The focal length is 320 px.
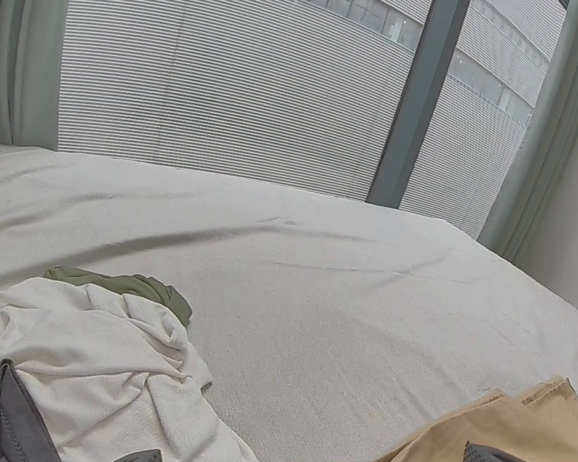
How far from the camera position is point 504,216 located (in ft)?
5.179

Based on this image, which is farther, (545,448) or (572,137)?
(572,137)

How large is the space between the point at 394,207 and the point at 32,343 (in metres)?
1.445

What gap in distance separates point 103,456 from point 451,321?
1.742 ft

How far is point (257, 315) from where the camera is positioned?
1.260 feet

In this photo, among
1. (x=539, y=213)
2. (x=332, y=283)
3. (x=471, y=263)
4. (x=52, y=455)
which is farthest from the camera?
(x=539, y=213)

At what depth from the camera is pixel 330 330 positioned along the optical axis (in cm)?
39.0

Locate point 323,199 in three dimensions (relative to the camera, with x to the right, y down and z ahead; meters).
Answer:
(0.120, -0.111, 1.144)

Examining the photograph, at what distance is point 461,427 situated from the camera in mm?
231

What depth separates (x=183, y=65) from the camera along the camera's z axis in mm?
1064

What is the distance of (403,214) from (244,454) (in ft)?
4.194

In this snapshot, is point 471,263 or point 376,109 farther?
point 376,109

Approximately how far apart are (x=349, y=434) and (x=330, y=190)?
49.60 inches

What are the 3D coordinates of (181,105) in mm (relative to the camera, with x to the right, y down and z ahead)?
(-380, -452, 1110)

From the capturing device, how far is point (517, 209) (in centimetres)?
157.8

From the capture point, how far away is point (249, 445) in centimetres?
21.5

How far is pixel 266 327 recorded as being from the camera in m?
0.366

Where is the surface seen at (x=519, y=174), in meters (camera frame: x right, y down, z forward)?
(1.230, -0.351, 1.514)

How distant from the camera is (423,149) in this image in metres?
1.408

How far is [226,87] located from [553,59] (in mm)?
1712

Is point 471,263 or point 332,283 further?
point 471,263

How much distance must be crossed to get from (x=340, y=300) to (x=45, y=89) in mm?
1063

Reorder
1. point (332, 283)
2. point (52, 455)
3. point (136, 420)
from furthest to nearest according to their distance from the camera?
point (332, 283), point (136, 420), point (52, 455)
